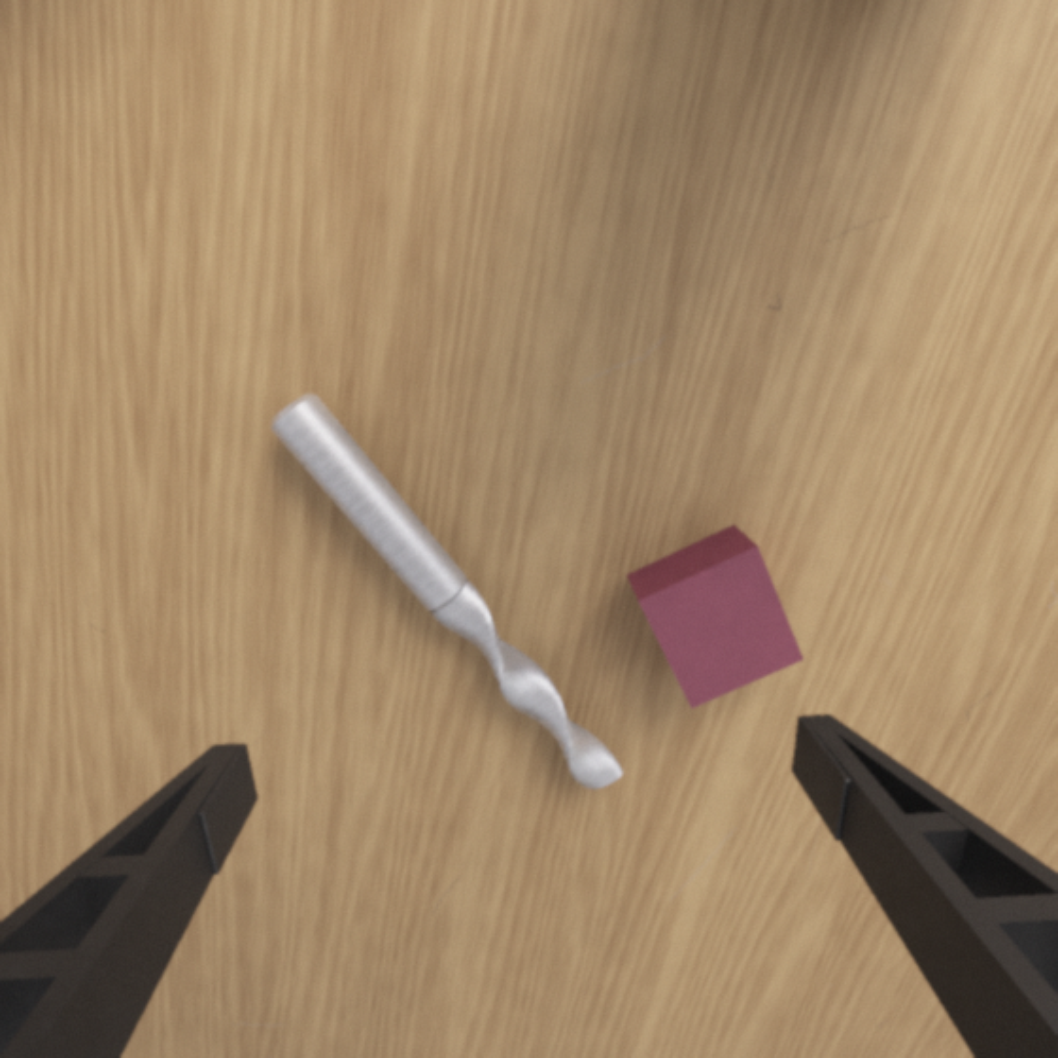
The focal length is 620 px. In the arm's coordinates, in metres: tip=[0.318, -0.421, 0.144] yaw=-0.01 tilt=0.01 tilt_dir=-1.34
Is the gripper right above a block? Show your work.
Block: at (716, 614)
Where the gripper would land: (518, 602)
Error right in the image ≈ 0.045 m
Error up in the image ≈ 0.001 m
Image right, in the arm's axes = (cos(yaw), sin(yaw)) = (cos(-0.01), sin(-0.01)) = (1.000, -0.010)
Image up, in the arm's axes = (-sin(yaw), cos(yaw)) = (0.010, 1.000)
Move = error right × image right + error up × image up = 0.045 × (1.000, -0.010) + 0.001 × (0.010, 1.000) = (0.045, 0.001) m
Target = tip + move = (0.318, -0.421) + (0.045, 0.001) = (0.363, -0.420) m
Distance to move = √(0.045² + 0.001²) = 0.045 m
Lined up (within 0.02 m)? 0.045 ≥ 0.02, so no
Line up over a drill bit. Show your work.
Drill bit: at (431, 575)
Where the gripper would land: (518, 602)
Error right in the image ≈ -0.019 m
Error up in the image ≈ 0.014 m
Image right, in the arm's axes = (cos(yaw), sin(yaw)) = (cos(-0.01), sin(-0.01)) = (1.000, -0.010)
Image up, in the arm's axes = (-sin(yaw), cos(yaw)) = (0.010, 1.000)
Move = error right × image right + error up × image up = -0.019 × (1.000, -0.010) + 0.014 × (0.010, 1.000) = (-0.019, 0.014) m
Target = tip + move = (0.318, -0.421) + (-0.019, 0.014) = (0.299, -0.407) m
Distance to move = √((-0.019)² + 0.014²) = 0.024 m
Already lined up (within 0.02 m)? 0.024 ≥ 0.02, so no
